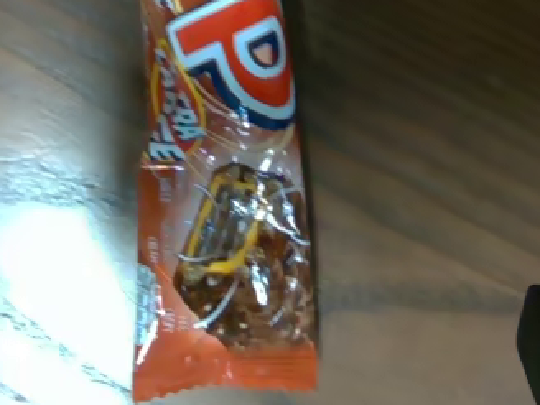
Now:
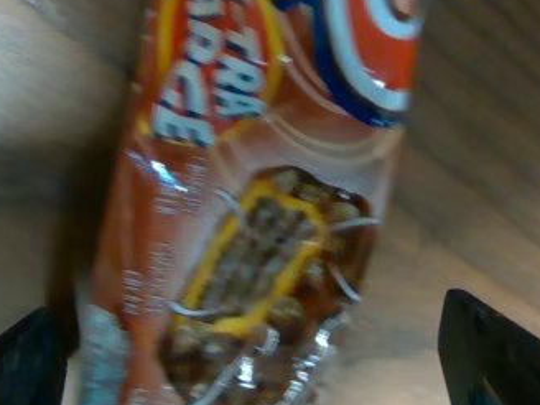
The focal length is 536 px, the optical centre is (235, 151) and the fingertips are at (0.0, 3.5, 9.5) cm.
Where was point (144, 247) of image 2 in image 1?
[157, 223]
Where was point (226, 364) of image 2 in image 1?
[223, 292]
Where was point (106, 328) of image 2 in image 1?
[145, 274]
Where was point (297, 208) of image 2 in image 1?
[245, 188]
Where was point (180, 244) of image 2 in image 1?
[178, 219]
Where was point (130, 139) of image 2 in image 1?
[140, 162]
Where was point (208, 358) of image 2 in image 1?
[209, 288]
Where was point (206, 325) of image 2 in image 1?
[203, 267]
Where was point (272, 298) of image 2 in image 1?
[246, 248]
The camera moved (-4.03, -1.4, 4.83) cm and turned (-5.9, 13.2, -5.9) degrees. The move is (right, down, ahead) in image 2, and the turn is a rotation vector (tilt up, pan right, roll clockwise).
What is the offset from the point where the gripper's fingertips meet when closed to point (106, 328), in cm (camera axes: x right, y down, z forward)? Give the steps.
In image 1: (145, 274)
Lens distortion: small
With the camera's turn undone = (145, 274) rotated by (5.9, -13.2, 5.9) degrees = (3, 207)
Parallax in y = 207 - 328 = -121 px
Pixels from centre = 207 - 151 = 56 px
Depth = (focal length * move down - pixels from centre * move ahead) / parallax = (536 * (-1.4) - 56 * 4.83) / (-121) = (-750.4 - 270.48) / (-121) = -1020.88 / (-121) = 8.4 cm
Right of the camera = (x - centre x) * depth / focal length = (106 - 235) * 8.4 / 536 = -2.0 cm
Down from the camera = (y - centre y) * depth / focal length = (328 - 151) * 8.4 / 536 = 2.8 cm
From the fingertips = (right, down, depth) - fingertips = (-2.0, 2.8, 8.4) - (0.0, 3.5, 9.5) = (-2.0, -0.7, -1.1) cm
Between the fingers? maybe
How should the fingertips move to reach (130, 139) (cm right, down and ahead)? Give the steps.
In image 1: (140, 162)
Lens distortion: small
With the camera's turn undone = (140, 162) rotated by (5.9, -13.2, 5.9) degrees = (6, 88)
Parallax in x = 6 - 130 = -124 px
Pixels from centre = 6 - 235 = -229 px
Depth = (focal length * move right - pixels from centre * move ahead) / parallax = (536 * (-4.03) - (-229) * 4.83) / (-124) = (-2160.08 - (-1106.07)) / (-124) = -1054.01 / (-124) = 8.5 cm
Right of the camera = (x - centre x) * depth / focal length = (130 - 235) * 8.5 / 536 = -1.7 cm
Down from the camera = (y - centre y) * depth / focal length = (139 - 151) * 8.5 / 536 = -0.2 cm
From the fingertips = (right, down, depth) - fingertips = (-1.7, -0.2, 8.5) - (0.0, 3.5, 9.5) = (-1.7, -3.7, -1.0) cm
Between the fingers? no
